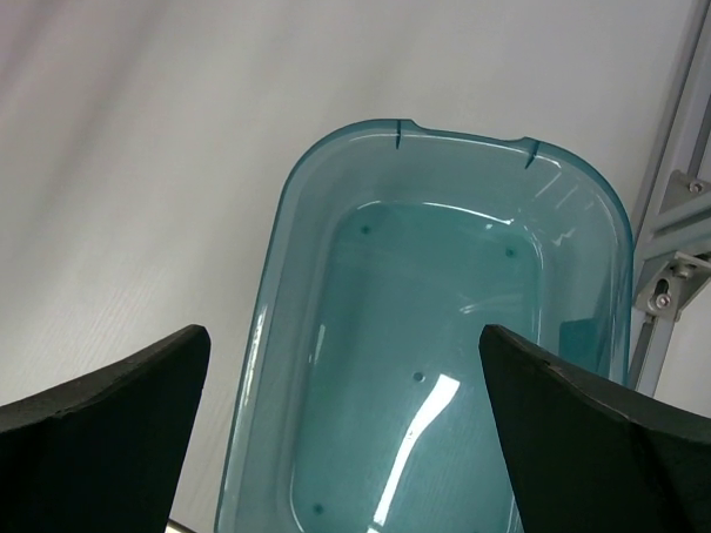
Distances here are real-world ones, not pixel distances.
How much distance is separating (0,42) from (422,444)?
1.798ft

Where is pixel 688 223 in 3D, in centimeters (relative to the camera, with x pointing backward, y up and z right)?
(-35.7, 3.4, 26.0)

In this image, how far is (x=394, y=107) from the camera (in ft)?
1.420

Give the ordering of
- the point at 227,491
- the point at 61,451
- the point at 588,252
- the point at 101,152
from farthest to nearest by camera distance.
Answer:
1. the point at 101,152
2. the point at 588,252
3. the point at 227,491
4. the point at 61,451

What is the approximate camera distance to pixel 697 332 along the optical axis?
1.299 ft

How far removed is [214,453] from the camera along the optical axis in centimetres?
37.9

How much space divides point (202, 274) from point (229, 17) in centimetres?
25.6

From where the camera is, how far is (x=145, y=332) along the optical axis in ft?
1.302

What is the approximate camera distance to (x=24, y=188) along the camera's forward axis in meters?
0.421

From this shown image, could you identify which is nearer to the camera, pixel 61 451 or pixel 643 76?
pixel 61 451

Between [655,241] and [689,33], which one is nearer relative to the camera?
[655,241]

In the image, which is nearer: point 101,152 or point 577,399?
point 577,399

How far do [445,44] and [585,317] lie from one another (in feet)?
0.936

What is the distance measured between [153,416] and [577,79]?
47.0cm

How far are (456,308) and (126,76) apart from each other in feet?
1.244

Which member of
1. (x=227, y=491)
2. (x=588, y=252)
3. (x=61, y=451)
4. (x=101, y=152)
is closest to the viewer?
(x=61, y=451)

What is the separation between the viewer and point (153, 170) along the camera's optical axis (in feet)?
1.386

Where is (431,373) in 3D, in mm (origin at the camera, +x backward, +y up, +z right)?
(-389, -91, 65)

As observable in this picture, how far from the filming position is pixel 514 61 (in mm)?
440

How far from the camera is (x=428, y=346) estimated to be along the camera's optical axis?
0.393 m

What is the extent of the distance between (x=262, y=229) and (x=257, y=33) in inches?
7.75

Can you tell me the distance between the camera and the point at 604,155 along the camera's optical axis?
423 millimetres

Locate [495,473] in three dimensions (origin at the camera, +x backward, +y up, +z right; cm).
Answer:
(-37.5, -17.1, 11.5)
